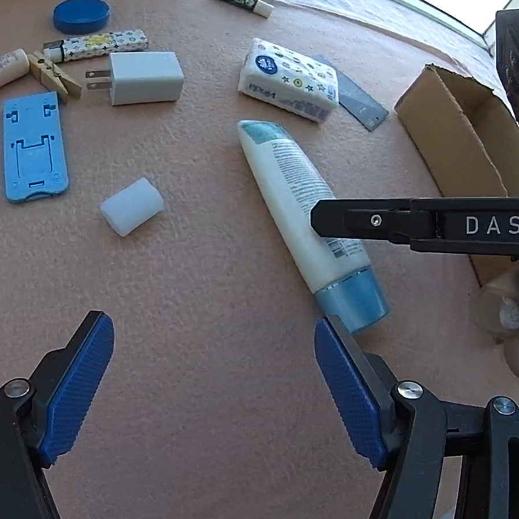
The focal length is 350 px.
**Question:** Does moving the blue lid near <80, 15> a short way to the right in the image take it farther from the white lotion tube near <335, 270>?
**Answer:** no

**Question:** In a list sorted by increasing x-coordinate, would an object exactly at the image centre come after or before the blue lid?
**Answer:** after

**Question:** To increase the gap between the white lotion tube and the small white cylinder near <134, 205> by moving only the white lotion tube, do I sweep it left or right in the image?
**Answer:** right

